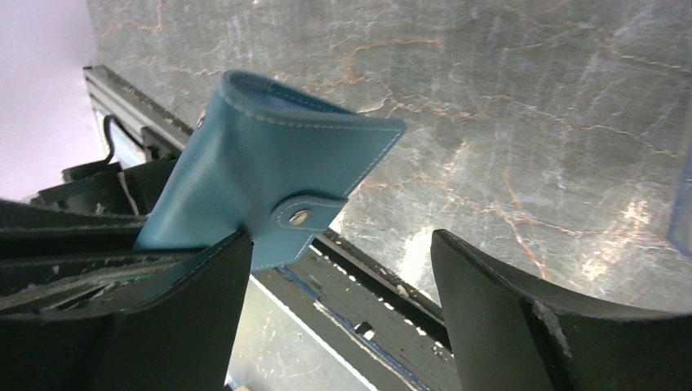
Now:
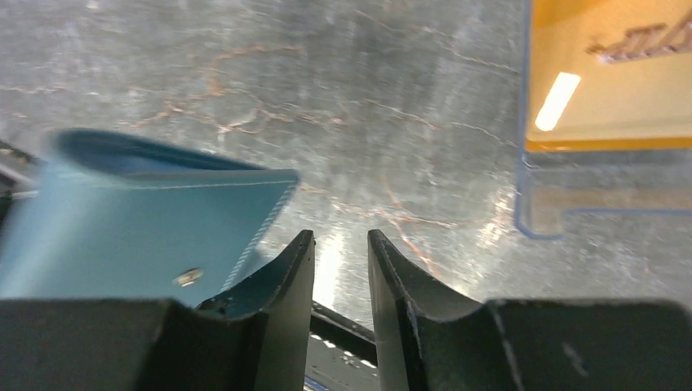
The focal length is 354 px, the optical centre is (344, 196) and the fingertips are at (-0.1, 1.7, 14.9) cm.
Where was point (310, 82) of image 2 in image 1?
[443, 75]
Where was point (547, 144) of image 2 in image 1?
out of view
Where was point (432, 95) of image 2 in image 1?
[575, 95]
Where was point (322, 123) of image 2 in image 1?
[450, 116]
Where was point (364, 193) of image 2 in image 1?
[482, 189]
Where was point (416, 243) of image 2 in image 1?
[532, 246]
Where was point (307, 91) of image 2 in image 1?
[439, 84]
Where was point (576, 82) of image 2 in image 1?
out of view
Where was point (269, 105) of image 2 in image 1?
[399, 95]
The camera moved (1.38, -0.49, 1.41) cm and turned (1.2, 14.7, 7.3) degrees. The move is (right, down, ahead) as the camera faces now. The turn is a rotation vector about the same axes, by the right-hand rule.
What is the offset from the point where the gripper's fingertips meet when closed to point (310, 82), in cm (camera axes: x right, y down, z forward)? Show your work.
Match in image 1: (443, 75)
Lens distortion: small
Without the rotation = (443, 75) rotated by (-1.2, -14.7, -7.3) degrees = (335, 81)
Disparity in x = 335 − 310 = 25 px
Pixels from centre = 335 − 344 = -9 px
Depth = (focal length × move right − pixels from centre × move ahead) ÷ disparity = (354 × 1.38 − (-9) × 1.41) ÷ 25 = (488.52 − (-12.69)) ÷ 25 = 501.21 ÷ 25 = 20.0 cm
Right of the camera = (x − centre x) × depth ÷ focal length = (310 − 344) × 20.0 ÷ 354 = -1.9 cm
Down from the camera = (y − centre y) × depth ÷ focal length = (82 − 196) × 20.0 ÷ 354 = -6.4 cm
Offset = (right, down, depth) − fingertips = (-1.9, -6.4, 20.0) − (-0.1, 1.7, 14.9) = (-1.8, -8.1, 5.1) cm
Would closing now pinch that exact spot? no
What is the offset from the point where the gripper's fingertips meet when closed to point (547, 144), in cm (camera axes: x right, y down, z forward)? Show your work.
Match in image 1: out of view, so can't triangulate
Depth ≈ 15.1 cm
Right of the camera ≈ 8.8 cm
Down from the camera ≈ -2.3 cm
Offset = (right, down, depth) − fingertips = (8.8, -2.3, 15.1) − (-0.1, 1.7, 14.9) = (8.9, -4.0, 0.2) cm
Would closing now pinch that exact spot? no
